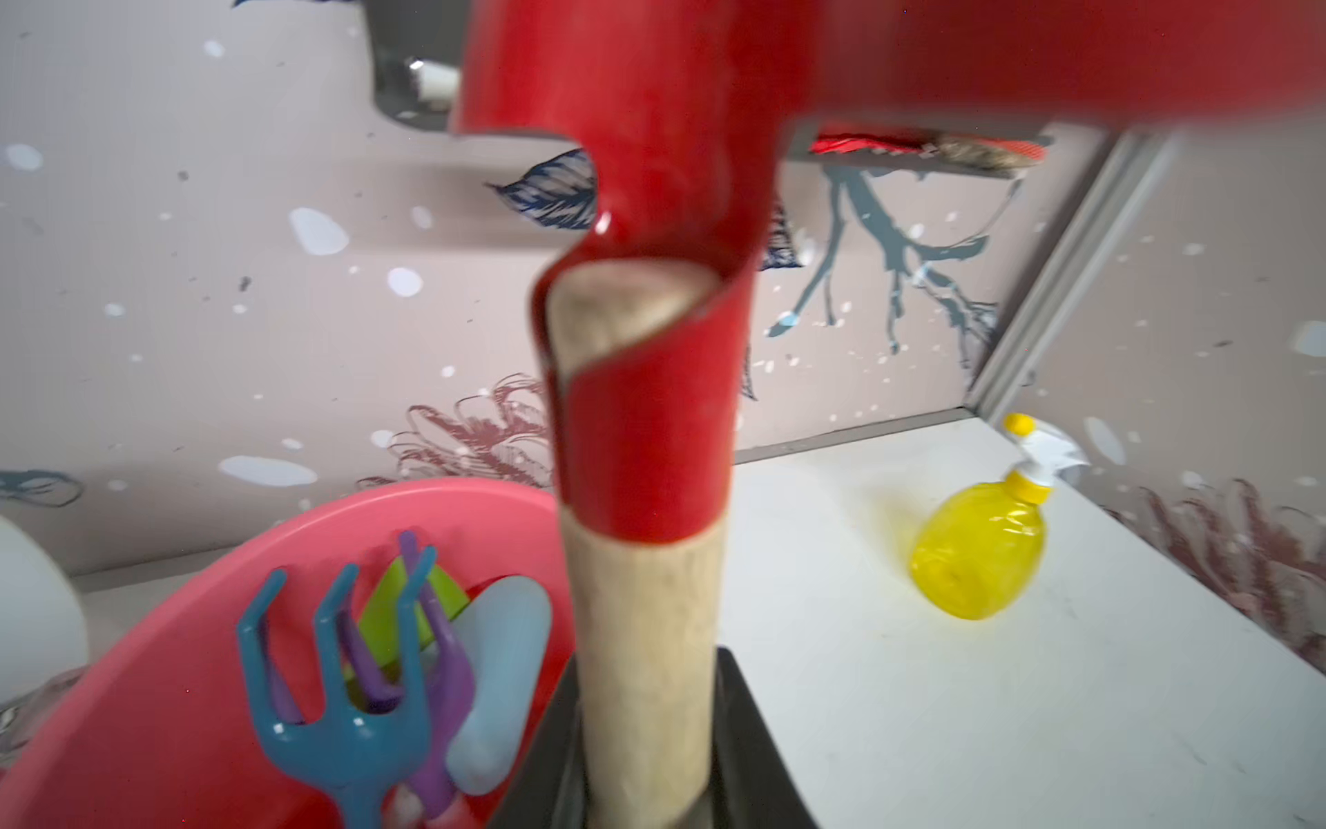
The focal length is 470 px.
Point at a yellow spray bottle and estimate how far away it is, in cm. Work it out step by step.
Pixel: (983, 539)
Endpoints: (937, 605), (1066, 435)
Size in the image = √((1066 - 937)² + (605 - 435)²) = 213 px
Actual size ≈ 17.9 cm
Depth = focal length × actual size / size in the image = 470 × 17.9 / 213 = 39.5 cm
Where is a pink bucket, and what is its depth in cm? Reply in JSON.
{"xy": [145, 755], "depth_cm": 16.2}
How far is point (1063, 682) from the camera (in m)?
0.399
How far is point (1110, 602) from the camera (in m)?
0.474
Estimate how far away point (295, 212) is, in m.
0.322
